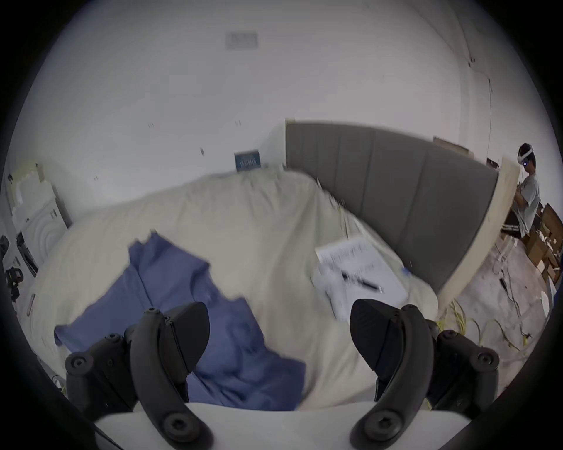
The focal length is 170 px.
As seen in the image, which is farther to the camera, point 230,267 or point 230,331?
point 230,267

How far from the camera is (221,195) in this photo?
0.84 m

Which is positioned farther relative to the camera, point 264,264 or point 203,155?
point 203,155

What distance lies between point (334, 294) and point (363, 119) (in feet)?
5.09

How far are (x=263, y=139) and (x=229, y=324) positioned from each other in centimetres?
115.0

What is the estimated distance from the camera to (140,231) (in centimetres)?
58.3

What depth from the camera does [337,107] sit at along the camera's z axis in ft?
3.59

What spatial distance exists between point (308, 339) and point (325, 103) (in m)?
1.45

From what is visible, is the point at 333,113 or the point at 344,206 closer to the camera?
the point at 344,206

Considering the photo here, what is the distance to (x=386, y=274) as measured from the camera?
349 mm

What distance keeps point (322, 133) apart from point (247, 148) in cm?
64.8

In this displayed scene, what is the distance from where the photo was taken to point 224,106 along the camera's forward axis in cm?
88.2

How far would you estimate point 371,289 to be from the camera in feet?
1.08

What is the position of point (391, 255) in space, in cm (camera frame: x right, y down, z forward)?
(29.0, 7.9, 37.6)

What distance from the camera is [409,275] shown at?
0.32m

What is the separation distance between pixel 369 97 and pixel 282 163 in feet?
3.54

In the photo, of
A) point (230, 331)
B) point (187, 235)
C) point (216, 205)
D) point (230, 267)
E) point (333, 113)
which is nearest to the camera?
point (230, 331)

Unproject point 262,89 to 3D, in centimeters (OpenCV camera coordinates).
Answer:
(-13.4, -93.5, 89.0)

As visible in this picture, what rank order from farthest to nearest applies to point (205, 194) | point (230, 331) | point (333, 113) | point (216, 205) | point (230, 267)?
1. point (333, 113)
2. point (205, 194)
3. point (216, 205)
4. point (230, 267)
5. point (230, 331)

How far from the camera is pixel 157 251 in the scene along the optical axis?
43.4 centimetres

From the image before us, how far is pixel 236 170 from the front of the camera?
3.752 ft

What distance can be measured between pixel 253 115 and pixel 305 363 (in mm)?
1277

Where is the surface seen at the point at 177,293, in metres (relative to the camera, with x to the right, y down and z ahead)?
(-0.258, 0.168, 0.339)
